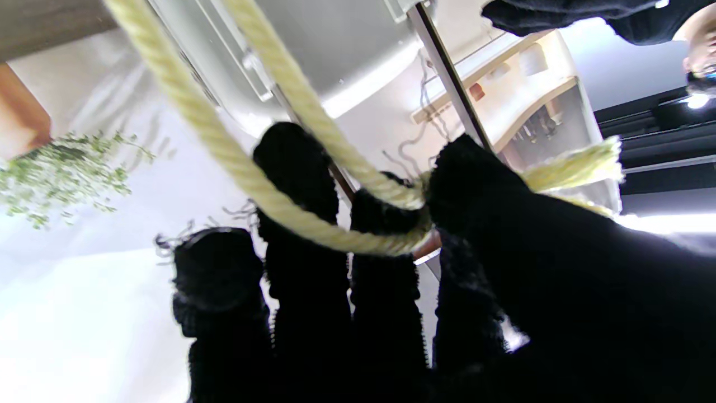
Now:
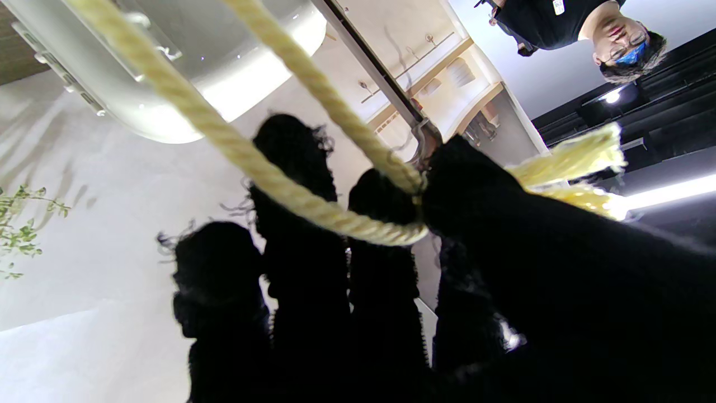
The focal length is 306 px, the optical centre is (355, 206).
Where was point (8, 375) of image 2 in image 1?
[102, 289]
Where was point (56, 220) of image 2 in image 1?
[143, 166]
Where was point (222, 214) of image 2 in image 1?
hidden
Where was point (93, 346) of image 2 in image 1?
[168, 277]
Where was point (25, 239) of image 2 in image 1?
[118, 179]
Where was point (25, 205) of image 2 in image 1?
[120, 149]
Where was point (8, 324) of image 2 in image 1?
[104, 249]
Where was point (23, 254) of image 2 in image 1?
[116, 192]
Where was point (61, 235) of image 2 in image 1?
[147, 179]
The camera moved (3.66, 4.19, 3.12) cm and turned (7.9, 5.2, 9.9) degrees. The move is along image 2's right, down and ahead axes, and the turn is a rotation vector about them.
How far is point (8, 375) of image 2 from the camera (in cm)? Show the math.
Same point in image 1: (102, 289)
Lens distortion: too large to triangulate
Estimated depth: about 34.0 cm
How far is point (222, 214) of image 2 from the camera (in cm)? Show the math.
Same point in image 1: hidden, so can't triangulate
Estimated depth: about 49.4 cm
